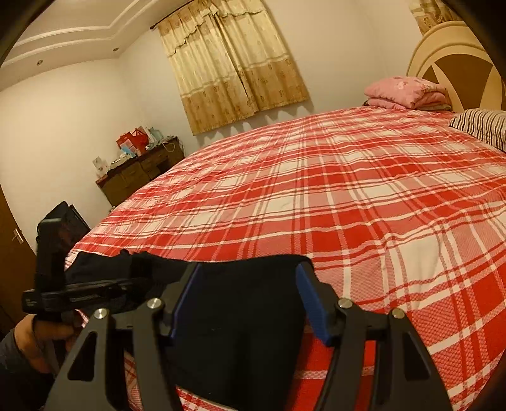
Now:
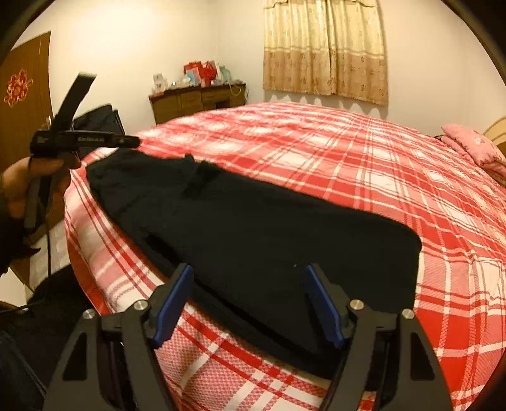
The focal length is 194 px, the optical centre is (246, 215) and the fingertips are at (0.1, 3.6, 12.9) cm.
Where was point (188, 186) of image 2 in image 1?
[132, 287]
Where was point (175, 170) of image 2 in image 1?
[116, 271]
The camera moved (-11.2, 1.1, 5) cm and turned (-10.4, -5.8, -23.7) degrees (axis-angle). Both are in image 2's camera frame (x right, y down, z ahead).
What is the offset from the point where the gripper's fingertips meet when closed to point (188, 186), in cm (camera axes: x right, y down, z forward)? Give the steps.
Same point in image 1: (132, 287)
Lens distortion: too large to triangulate
Estimated depth ≈ 22.6 cm
Right of the camera ≈ -6.9 cm
Down from the camera ≈ -3.5 cm
From the fingertips = (right, down, depth) - fingertips = (-6.9, -3.5, 22.6) - (0.1, 3.6, 12.9) = (-7.0, -7.1, 9.7) cm
If I closed now, would that point be between the fingertips? no
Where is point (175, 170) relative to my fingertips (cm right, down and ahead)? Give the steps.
Same point in image 1: (116, 271)
Lens distortion: too large to triangulate
Estimated depth ≈ 26.2 cm
Right of the camera ≈ -10.2 cm
Down from the camera ≈ -6.5 cm
From the fingertips = (right, down, depth) - fingertips = (-10.2, -6.5, 26.2) - (0.1, 3.6, 12.9) = (-10.3, -10.1, 13.3) cm
If I closed now, would that point be between the fingertips? no
